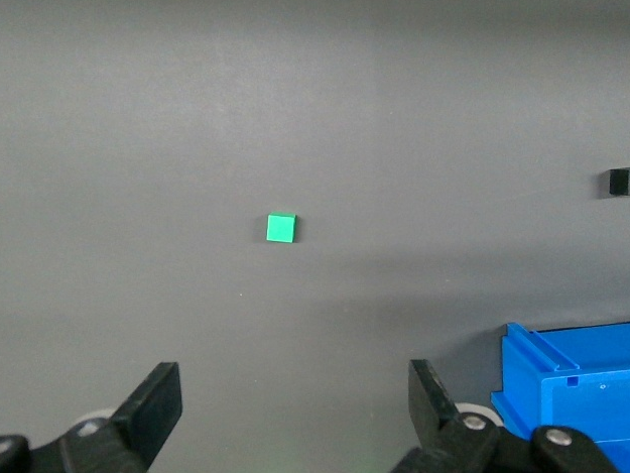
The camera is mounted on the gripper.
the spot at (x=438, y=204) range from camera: 55.4cm
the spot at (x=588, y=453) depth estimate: 9.1cm
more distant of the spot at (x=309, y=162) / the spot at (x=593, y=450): The spot at (x=309, y=162)
